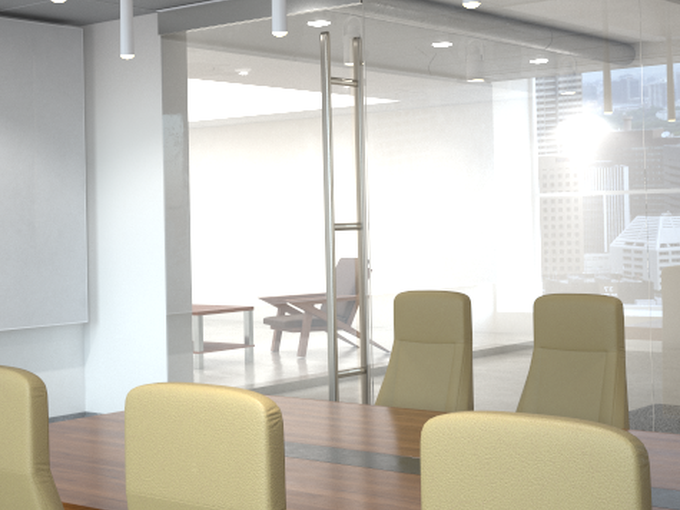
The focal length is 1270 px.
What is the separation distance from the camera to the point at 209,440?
2.80 m

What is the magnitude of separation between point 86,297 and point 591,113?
4631 millimetres

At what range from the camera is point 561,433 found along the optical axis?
231cm

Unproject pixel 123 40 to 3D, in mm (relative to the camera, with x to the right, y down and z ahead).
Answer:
(-1093, -1084, 6319)

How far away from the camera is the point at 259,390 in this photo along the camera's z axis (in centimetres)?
957

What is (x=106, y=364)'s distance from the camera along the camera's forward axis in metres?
10.6

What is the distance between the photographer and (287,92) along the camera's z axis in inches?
367

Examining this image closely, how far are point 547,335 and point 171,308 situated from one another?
456 cm

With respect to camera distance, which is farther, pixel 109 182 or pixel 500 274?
pixel 109 182

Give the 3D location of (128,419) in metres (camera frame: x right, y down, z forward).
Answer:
(-0.49, 0.38, 2.95)

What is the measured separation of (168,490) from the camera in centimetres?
288

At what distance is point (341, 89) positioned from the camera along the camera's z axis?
29.6 feet

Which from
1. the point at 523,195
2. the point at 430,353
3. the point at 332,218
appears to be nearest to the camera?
the point at 430,353

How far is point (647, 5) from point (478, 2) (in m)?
2.87

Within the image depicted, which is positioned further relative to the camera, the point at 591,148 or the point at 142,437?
the point at 591,148

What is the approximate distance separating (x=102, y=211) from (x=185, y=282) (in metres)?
1.14

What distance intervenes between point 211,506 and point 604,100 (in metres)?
5.60

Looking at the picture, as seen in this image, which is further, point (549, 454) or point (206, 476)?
point (206, 476)

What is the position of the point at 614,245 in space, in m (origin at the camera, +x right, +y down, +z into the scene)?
(1.65, -0.06, 7.87)

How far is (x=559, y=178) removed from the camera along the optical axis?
26.5ft

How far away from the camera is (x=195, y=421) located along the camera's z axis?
2825 millimetres

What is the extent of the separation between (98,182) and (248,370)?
2.22m

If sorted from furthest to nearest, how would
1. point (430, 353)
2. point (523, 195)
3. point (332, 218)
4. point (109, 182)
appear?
point (109, 182), point (332, 218), point (523, 195), point (430, 353)
